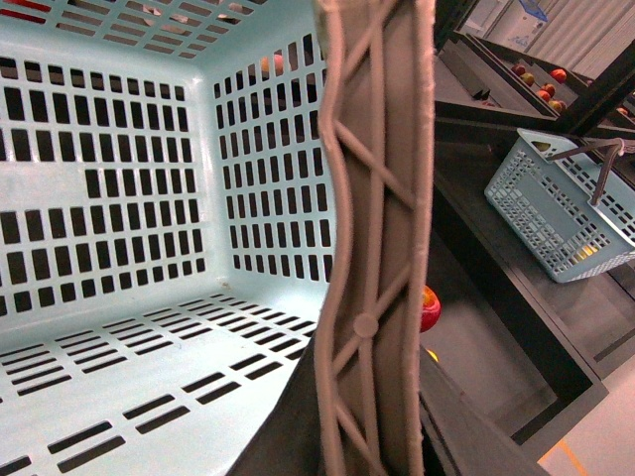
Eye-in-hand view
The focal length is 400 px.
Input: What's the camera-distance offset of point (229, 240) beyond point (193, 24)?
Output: I'd say 2.5 inches.
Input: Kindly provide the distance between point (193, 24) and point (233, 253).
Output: Somewhere around 6.9 inches.
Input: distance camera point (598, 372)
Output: It's roughly 27.3 inches from the lens.
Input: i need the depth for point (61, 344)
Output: Around 10.2 inches.
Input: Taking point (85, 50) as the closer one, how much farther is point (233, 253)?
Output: Point (233, 253) is 2.7 inches farther back.
